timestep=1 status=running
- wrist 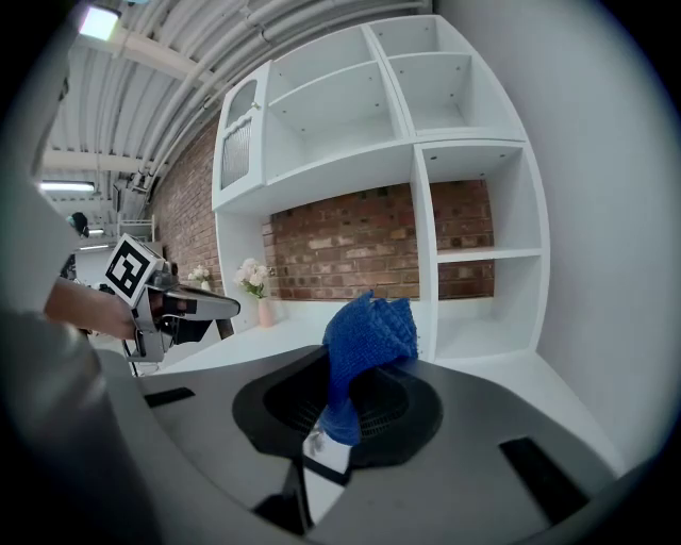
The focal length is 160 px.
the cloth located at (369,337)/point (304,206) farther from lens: point (304,206)
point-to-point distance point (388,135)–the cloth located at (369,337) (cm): 69
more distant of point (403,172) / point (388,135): point (388,135)
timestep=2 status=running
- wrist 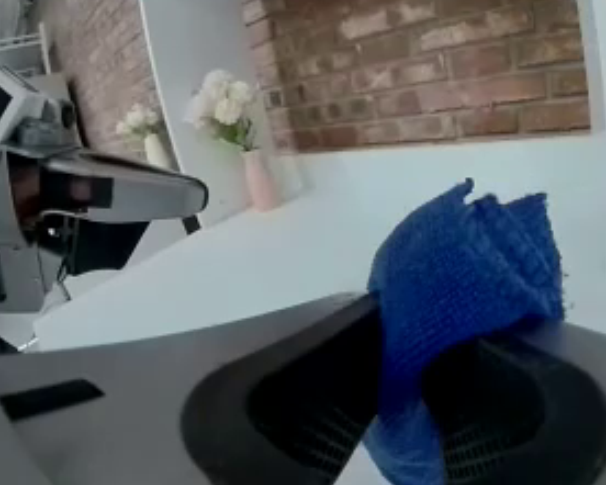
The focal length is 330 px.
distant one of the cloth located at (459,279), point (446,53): point (446,53)
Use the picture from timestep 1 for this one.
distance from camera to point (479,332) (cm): 37
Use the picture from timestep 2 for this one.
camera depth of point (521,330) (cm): 7
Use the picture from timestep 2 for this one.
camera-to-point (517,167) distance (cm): 44
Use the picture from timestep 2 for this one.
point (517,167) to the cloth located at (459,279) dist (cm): 48
